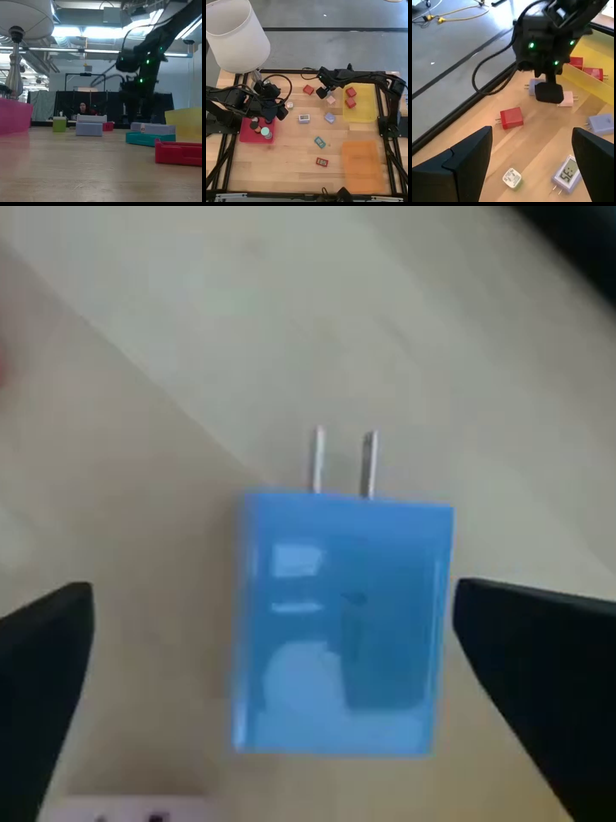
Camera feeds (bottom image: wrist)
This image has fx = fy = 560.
1. Which way is the blue plug at (344,626) from the gripper, left or right?
right
2. Find how much the blue plug at (344,626) is above or below the end effector axis, per the wrist camera. In centimetres, please. Count down as positive.
0.7
